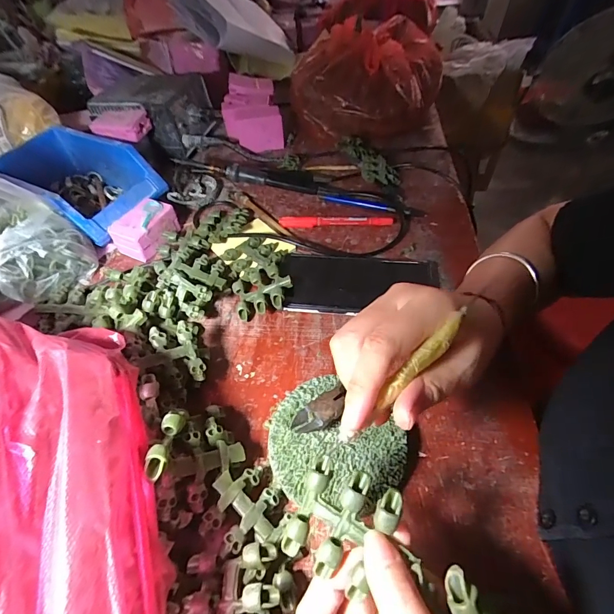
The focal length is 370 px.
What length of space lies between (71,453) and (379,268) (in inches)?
12.53

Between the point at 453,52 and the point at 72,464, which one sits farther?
the point at 453,52

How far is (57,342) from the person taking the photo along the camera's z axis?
0.776 ft

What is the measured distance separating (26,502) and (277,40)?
825 mm

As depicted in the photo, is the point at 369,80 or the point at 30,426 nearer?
the point at 30,426

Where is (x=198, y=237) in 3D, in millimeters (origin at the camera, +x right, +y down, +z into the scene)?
(-128, -82, 433)

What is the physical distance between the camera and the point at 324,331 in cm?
36.6

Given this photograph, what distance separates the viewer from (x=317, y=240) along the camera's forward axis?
0.452 meters

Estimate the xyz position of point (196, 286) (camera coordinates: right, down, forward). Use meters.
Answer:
(-0.107, -0.020, 0.356)

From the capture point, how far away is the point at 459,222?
458 mm

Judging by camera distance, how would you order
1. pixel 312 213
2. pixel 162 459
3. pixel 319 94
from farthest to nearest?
pixel 319 94, pixel 312 213, pixel 162 459

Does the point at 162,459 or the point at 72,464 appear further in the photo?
the point at 162,459

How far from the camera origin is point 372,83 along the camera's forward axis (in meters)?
0.530

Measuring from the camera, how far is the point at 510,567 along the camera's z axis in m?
0.243

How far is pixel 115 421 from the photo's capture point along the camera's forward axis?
215mm

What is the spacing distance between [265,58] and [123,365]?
0.694 meters

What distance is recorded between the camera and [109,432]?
0.679 ft

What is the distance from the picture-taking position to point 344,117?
1.786 ft

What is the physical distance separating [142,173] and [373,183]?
0.298 metres

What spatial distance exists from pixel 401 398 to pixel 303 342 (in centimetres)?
17.2

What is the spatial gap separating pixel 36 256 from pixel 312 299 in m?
0.288

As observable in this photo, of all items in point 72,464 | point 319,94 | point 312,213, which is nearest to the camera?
point 72,464

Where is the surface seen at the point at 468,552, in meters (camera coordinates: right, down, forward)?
(0.109, 0.167, 0.249)
